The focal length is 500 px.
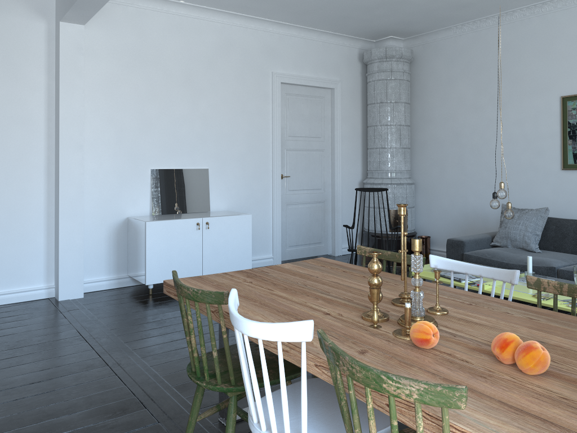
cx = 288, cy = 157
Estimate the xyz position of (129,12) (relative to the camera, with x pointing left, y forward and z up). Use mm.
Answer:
(1704, 5312, 1547)

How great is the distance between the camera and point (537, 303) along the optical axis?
1.99m

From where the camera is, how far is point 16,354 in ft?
11.0

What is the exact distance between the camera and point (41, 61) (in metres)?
4.81

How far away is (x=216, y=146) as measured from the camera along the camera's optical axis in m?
5.90

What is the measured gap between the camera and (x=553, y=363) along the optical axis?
4.66ft

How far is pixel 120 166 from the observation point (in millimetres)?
5234

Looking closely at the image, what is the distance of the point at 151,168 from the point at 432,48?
4.15 meters

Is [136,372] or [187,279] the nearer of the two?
[187,279]

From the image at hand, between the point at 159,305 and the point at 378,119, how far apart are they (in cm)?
388

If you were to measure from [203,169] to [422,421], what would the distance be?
16.1ft

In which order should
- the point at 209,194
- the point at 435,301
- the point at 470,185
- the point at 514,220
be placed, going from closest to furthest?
the point at 435,301, the point at 514,220, the point at 209,194, the point at 470,185

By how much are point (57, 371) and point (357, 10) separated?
15.4 feet

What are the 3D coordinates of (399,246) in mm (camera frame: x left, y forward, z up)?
(-1504, 6742, -1206)

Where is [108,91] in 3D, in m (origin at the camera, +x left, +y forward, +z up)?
(1.88, 5.17, 0.68)

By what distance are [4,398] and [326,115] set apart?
5104mm

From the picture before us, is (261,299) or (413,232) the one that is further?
(413,232)

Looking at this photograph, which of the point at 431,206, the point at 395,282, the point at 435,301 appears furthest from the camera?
the point at 431,206

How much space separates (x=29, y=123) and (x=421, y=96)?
498 centimetres

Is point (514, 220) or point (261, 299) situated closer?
point (261, 299)

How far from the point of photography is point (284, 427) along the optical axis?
1490mm

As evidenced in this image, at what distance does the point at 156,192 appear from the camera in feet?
17.8

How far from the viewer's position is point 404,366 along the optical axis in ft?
4.59
